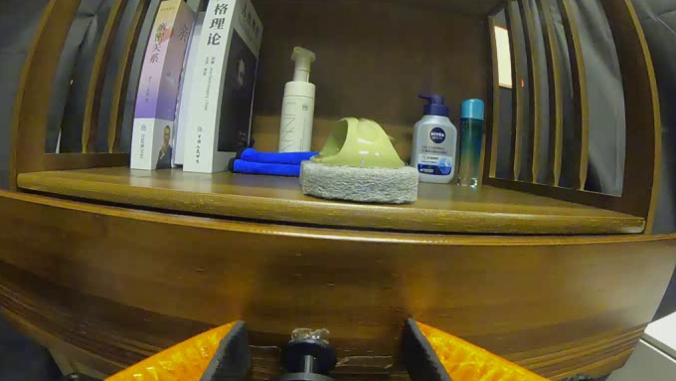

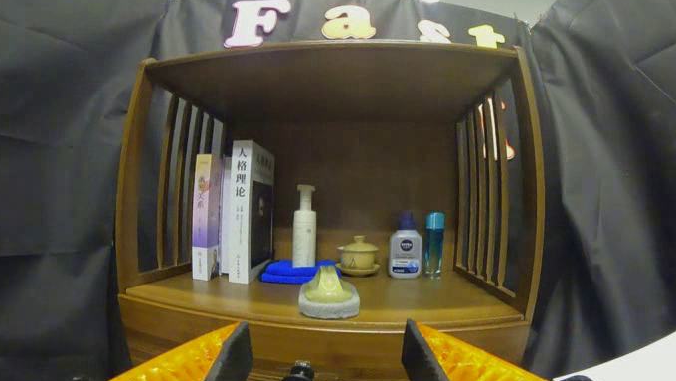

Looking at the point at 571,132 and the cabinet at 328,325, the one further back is the point at 571,132.
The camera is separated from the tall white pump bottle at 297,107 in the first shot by 40.9 cm.
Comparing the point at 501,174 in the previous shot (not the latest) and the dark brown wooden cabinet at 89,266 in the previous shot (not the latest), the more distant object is the point at 501,174 in the previous shot (not the latest).
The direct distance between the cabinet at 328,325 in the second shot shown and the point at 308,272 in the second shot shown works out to 19.7 cm.
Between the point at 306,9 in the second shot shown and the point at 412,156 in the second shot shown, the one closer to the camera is the point at 412,156 in the second shot shown.
